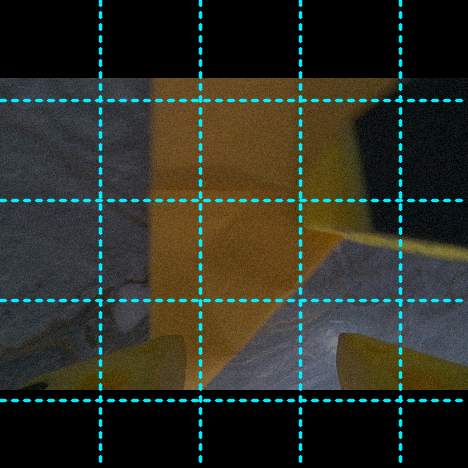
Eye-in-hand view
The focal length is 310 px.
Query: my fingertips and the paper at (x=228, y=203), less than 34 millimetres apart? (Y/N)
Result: N.
